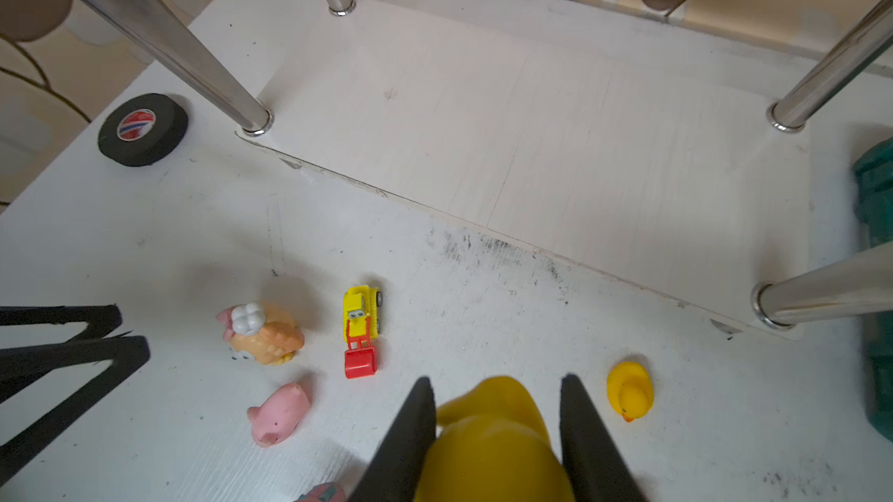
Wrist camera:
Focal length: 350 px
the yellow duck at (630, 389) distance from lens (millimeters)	263
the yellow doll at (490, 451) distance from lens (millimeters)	75
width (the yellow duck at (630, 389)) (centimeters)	4
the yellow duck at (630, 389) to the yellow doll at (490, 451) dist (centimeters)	23
